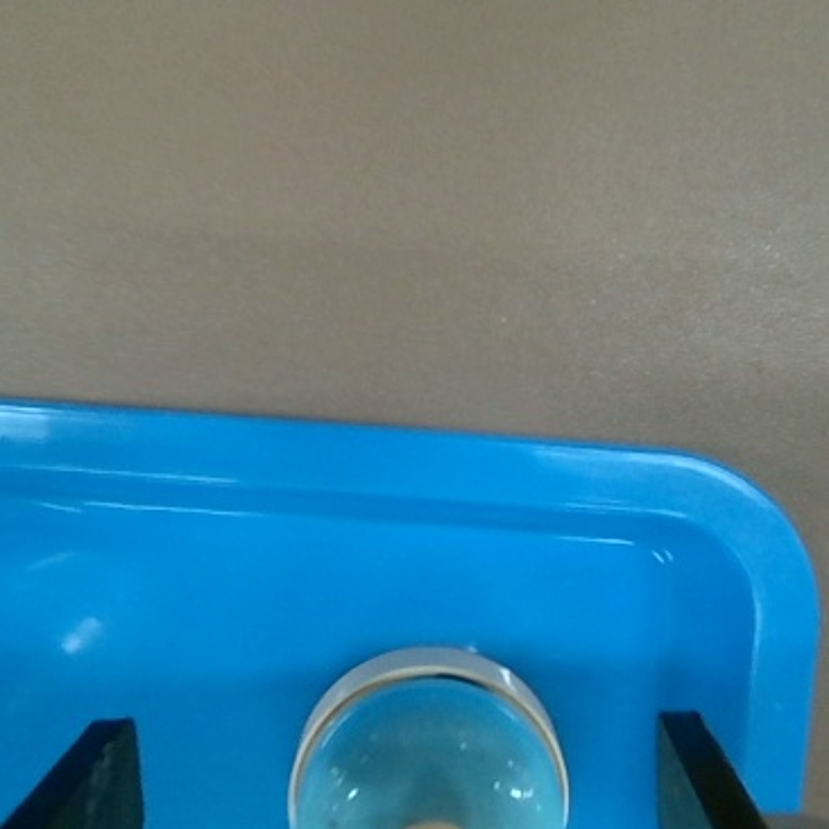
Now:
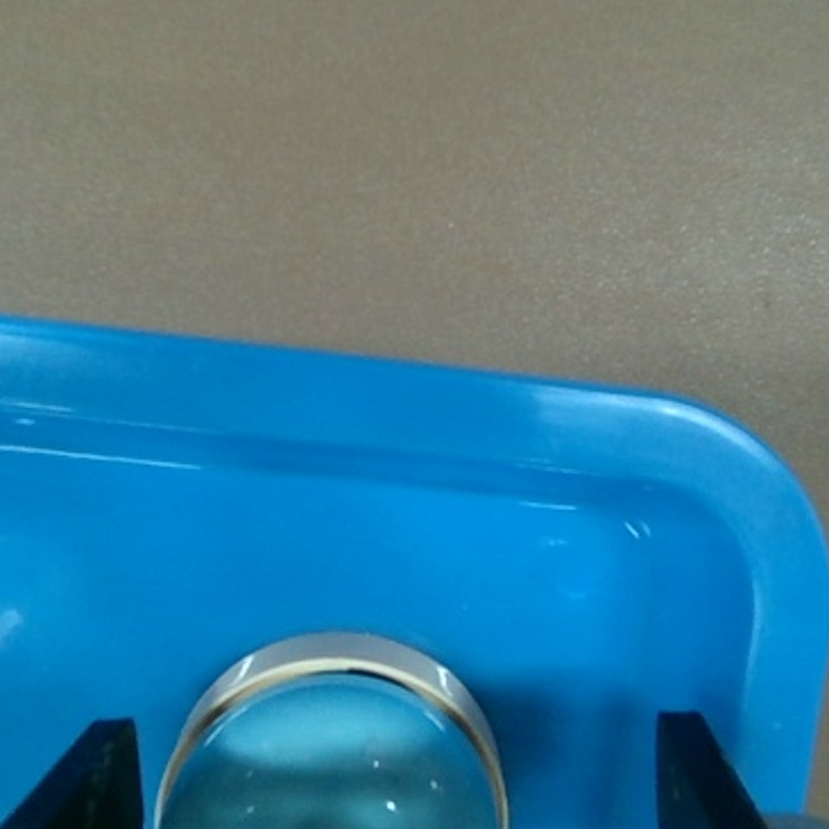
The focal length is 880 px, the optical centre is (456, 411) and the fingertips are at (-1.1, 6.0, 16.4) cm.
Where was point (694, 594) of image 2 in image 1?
[707, 605]
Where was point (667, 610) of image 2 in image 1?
[686, 618]
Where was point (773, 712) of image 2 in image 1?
[775, 696]
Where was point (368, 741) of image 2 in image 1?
[457, 730]
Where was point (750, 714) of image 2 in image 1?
[756, 698]
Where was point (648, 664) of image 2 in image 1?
[671, 658]
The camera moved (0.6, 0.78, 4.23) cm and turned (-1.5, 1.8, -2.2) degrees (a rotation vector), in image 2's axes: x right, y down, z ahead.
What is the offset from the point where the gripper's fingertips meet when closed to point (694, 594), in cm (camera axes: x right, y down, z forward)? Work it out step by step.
In image 1: (707, 605)
Lens distortion: small
Without the rotation = (707, 605) rotated by (1.5, -1.8, 2.2) degrees = (669, 588)
Disparity in x = 669 - 694 = -25 px
Pixels from centre = 669 - 456 = 213 px
Depth = (focal length * move right - pixels from centre * move ahead) / disparity = (880 * 0.6 - 213 * 4.23) / (-25) = (528 - 900.99) / (-25) = -372.99 / (-25) = 14.9 cm
Right of the camera = (x - centre x) * depth / focal length = (694 - 456) * 14.9 / 880 = 4.0 cm
Down from the camera = (y - centre y) * depth / focal length = (594 - 411) * 14.9 / 880 = 3.1 cm
From the fingertips = (right, down, depth) - fingertips = (4.0, 3.1, 14.9) - (-1.1, 6.0, 16.4) = (5.1, -2.9, -1.5) cm
Is that point where the fingertips would close? no
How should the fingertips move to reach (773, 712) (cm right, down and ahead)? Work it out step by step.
In image 1: (775, 696)
Lens distortion: small
Without the rotation = (775, 696) rotated by (1.5, -1.8, 2.2) degrees = (731, 679)
Disparity in x = 731 - 773 = -42 px
Pixels from centre = 731 - 456 = 275 px
Depth = (focal length * move right - pixels from centre * move ahead) / disparity = (880 * 0.6 - 275 * 4.23) / (-42) = (528 - 1163.25) / (-42) = -635.25 / (-42) = 15.1 cm
Right of the camera = (x - centre x) * depth / focal length = (773 - 456) * 15.1 / 880 = 5.4 cm
Down from the camera = (y - centre y) * depth / focal length = (712 - 411) * 15.1 / 880 = 5.2 cm
From the fingertips = (right, down, depth) - fingertips = (5.4, 5.2, 15.1) - (-1.1, 6.0, 16.4) = (6.5, -0.8, -1.3) cm
Is that point where the fingertips would close? no
